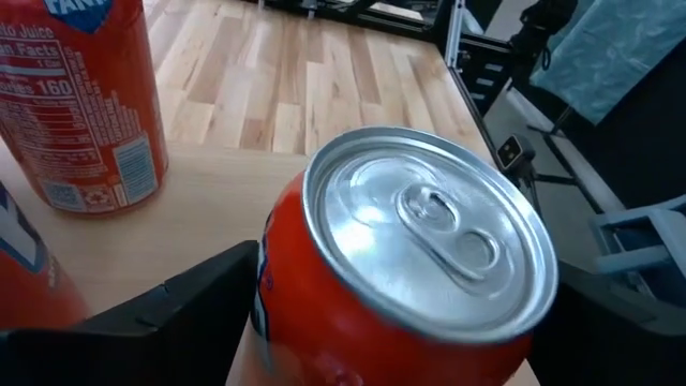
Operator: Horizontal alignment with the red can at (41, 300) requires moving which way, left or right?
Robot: Left, I think.
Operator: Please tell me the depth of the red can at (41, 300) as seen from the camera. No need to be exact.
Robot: About 10 centimeters from the camera.
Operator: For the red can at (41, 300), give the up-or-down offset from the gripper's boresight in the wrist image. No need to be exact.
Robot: 1 centimeter down in the wrist view.
